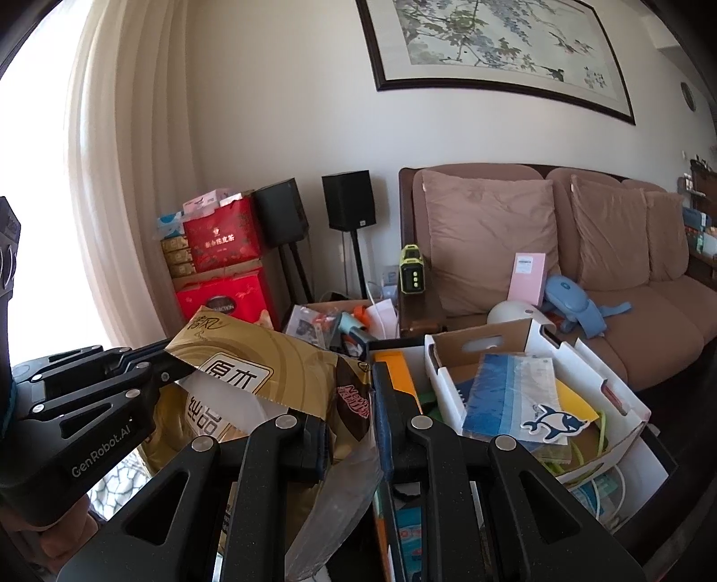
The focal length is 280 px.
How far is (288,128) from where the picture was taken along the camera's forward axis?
105.3cm

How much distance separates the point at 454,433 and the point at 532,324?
1.222 ft

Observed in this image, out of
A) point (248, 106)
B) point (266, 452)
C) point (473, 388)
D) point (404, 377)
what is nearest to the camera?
point (266, 452)

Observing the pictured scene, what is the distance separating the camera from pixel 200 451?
0.200ft

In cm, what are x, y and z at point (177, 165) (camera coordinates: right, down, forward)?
(-76.3, -58.0, 93.4)

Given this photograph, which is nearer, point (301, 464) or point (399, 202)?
point (301, 464)

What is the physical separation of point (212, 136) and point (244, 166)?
254mm

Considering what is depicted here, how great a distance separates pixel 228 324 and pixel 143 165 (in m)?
1.043

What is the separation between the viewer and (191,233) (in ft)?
2.828

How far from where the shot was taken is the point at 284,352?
11.8cm

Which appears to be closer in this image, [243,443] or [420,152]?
[243,443]

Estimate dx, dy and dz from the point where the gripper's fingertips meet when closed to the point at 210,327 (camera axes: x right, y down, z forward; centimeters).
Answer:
(-7.6, -2.0, 0.3)

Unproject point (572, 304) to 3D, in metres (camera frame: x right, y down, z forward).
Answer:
(0.658, 0.021, 0.626)

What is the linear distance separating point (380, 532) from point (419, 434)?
0.259 metres

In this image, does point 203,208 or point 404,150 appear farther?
point 404,150

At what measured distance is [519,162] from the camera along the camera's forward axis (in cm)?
101.0

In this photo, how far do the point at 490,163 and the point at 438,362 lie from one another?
1007mm

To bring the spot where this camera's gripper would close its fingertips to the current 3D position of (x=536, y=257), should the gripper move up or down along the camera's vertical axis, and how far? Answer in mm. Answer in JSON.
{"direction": "up", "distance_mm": 166}

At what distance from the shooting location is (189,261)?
2.974 feet

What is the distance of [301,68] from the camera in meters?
0.932

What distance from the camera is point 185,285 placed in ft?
2.874

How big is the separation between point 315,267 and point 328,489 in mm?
1213

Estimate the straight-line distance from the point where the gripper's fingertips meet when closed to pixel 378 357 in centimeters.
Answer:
22.8

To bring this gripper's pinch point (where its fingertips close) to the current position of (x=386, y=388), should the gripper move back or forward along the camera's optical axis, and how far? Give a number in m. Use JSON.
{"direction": "back", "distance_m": 0.028}

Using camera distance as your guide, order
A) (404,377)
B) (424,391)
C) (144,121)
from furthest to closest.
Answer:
(144,121) > (424,391) > (404,377)

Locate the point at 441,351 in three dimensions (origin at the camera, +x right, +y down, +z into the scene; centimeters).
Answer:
(12.6, 7.6, 36.9)

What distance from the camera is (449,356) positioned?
1.221ft
